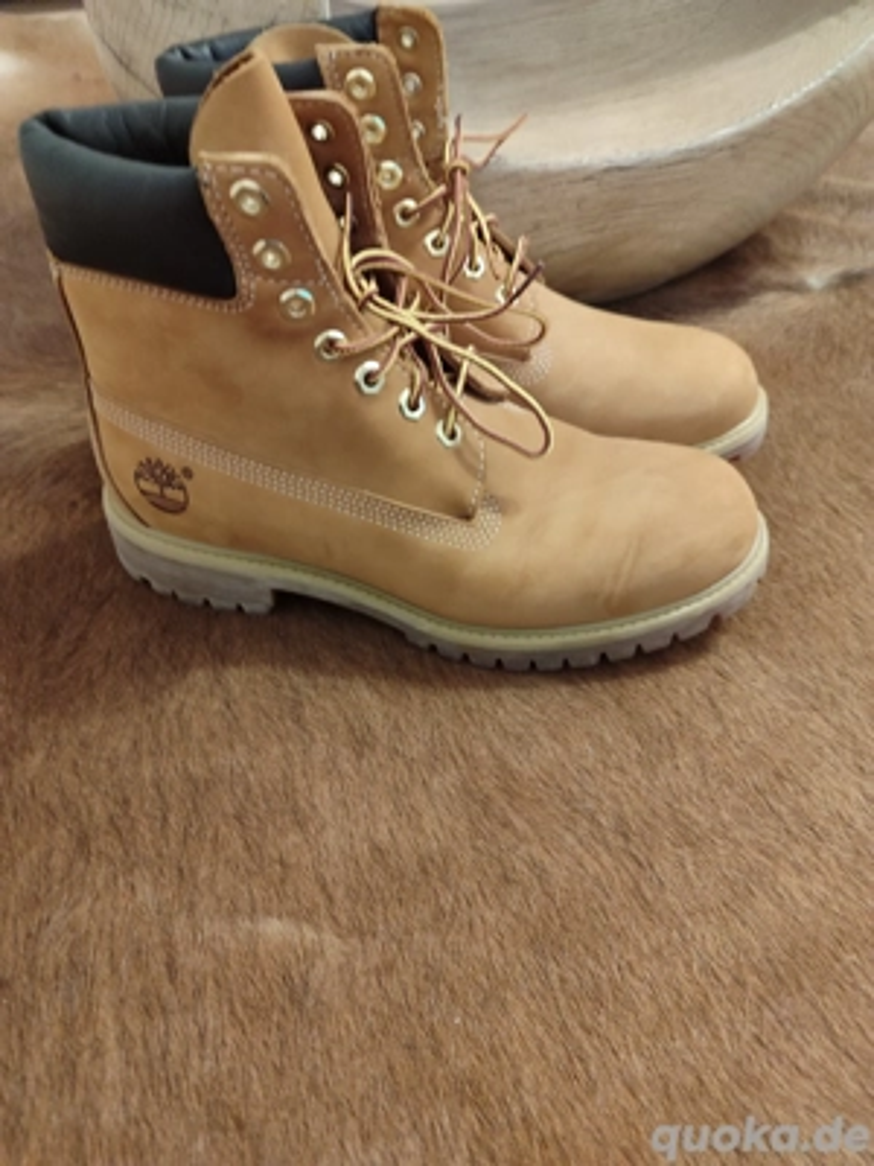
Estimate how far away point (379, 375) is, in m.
0.270
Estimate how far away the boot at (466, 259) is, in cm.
42.3
